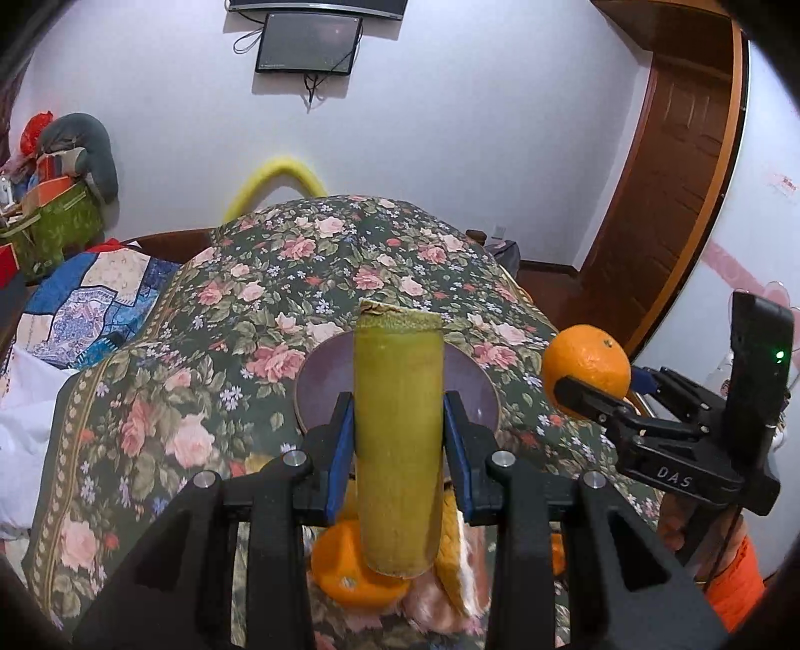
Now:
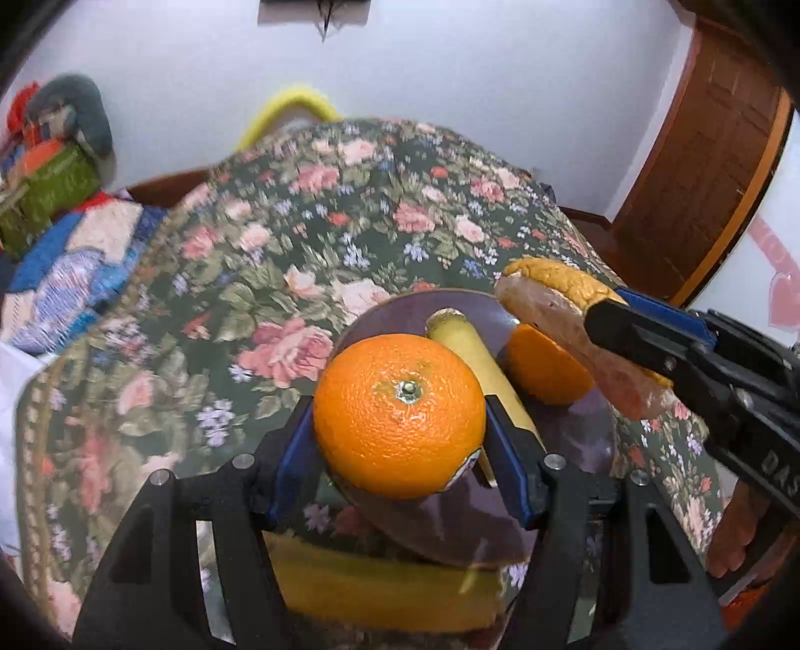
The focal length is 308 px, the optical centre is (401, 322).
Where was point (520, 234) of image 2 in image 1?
[453, 288]
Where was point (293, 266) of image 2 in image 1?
[281, 313]
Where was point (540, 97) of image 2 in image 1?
[503, 158]
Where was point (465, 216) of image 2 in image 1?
[410, 277]
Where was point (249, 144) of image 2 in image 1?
[241, 207]
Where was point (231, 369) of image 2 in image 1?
[241, 371]
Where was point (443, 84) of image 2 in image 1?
[413, 152]
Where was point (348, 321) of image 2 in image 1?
[315, 346]
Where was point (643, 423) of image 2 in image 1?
[540, 418]
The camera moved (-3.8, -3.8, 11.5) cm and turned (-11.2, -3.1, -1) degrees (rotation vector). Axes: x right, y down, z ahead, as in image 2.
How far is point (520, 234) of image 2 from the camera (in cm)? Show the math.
In image 1: (453, 288)
Lens distortion: too large to triangulate
Depth ≈ 35.3 cm
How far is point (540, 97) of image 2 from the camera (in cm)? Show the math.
In image 1: (503, 158)
Lens distortion: too large to triangulate
Depth ≈ 109.6 cm
